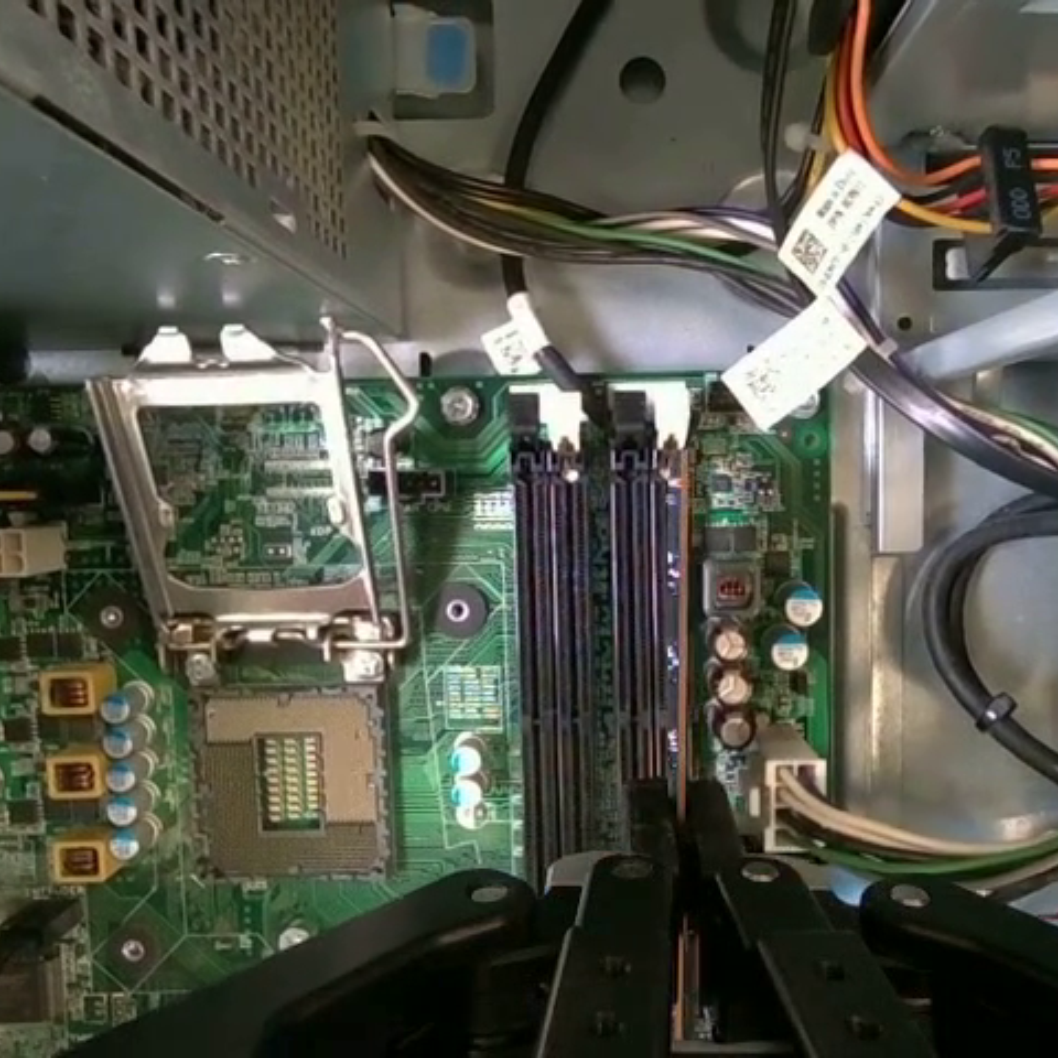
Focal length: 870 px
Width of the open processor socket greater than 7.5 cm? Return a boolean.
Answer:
false
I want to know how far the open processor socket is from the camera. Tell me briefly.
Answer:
Around 19 cm.
